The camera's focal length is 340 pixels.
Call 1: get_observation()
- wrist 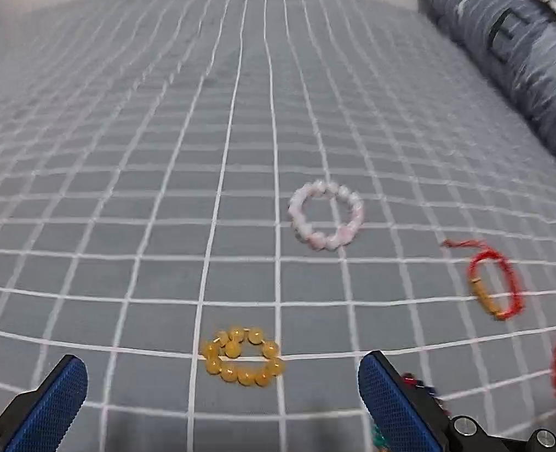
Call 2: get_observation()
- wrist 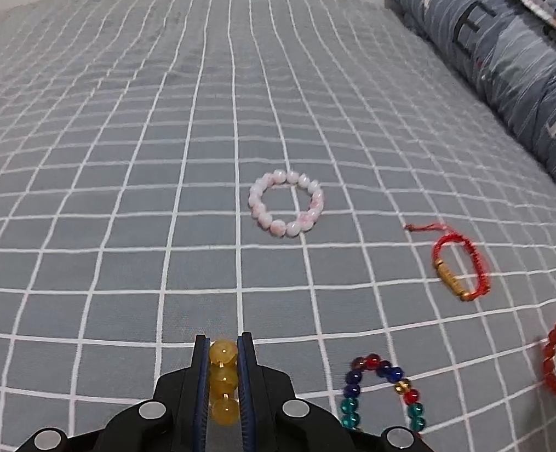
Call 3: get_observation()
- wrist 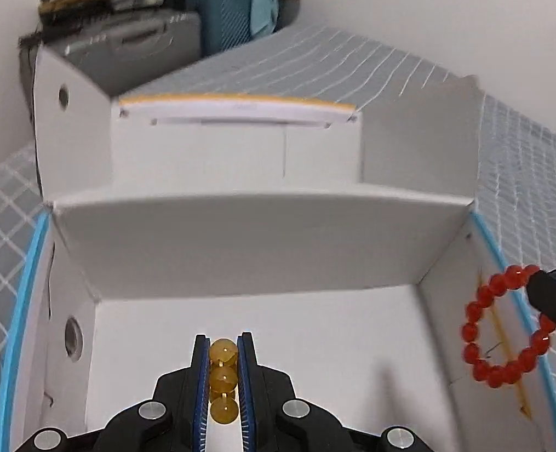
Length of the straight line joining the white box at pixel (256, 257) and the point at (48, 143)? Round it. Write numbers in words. Eighteen centimetres
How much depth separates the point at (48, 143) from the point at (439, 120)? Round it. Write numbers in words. Twelve centimetres
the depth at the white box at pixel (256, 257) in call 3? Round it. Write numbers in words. Twenty-six centimetres
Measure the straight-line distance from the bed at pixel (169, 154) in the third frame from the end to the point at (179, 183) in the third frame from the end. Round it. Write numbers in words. Five centimetres
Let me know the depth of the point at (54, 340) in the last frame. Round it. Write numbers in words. Seventeen centimetres
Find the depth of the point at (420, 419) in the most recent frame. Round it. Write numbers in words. Twenty-four centimetres
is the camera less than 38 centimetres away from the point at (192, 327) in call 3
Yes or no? Yes
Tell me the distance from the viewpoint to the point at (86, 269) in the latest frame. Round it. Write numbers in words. Twenty-three centimetres
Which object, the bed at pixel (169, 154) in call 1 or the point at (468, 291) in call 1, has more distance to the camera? The bed at pixel (169, 154) in call 1
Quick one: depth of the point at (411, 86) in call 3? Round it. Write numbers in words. Eighty-eight centimetres
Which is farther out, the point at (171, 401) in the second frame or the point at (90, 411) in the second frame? The point at (90, 411) in the second frame
